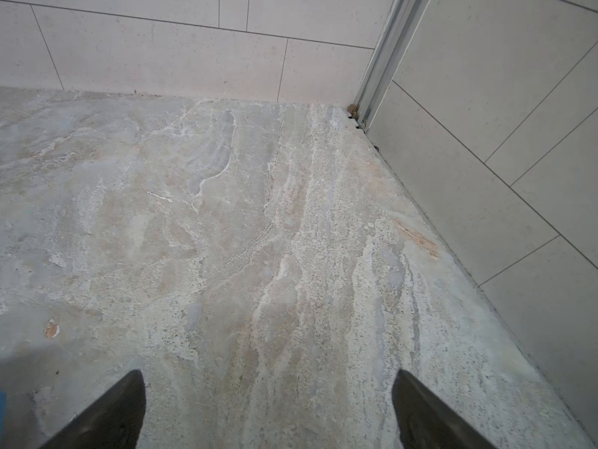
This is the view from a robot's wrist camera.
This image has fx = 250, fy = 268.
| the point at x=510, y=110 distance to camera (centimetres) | 27 |
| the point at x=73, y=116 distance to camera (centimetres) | 28 |
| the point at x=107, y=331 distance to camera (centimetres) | 15 |
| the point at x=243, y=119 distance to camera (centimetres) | 36 |
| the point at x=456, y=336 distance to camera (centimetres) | 21 |
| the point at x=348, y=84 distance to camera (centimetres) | 45 |
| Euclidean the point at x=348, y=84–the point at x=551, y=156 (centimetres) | 29 |
